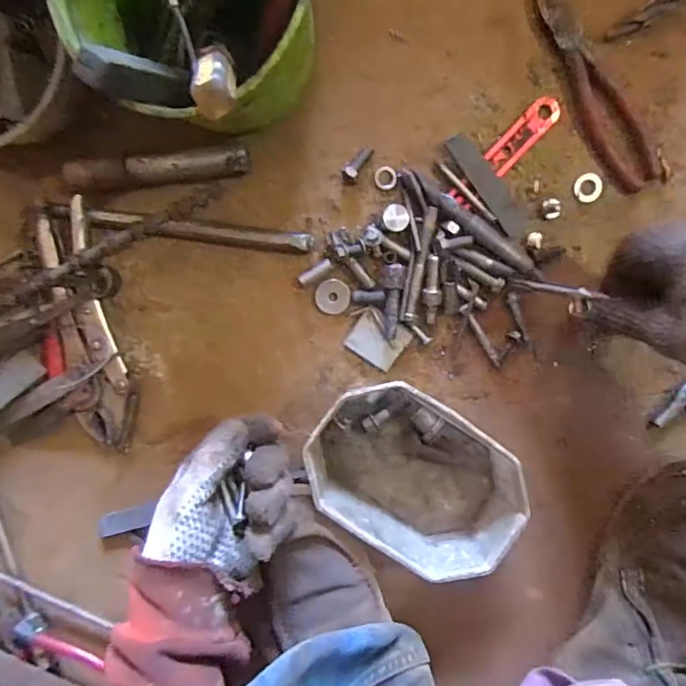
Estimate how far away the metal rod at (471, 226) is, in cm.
43.7
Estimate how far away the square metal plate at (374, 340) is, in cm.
46.3
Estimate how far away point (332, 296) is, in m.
0.454
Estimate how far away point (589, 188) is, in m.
0.438
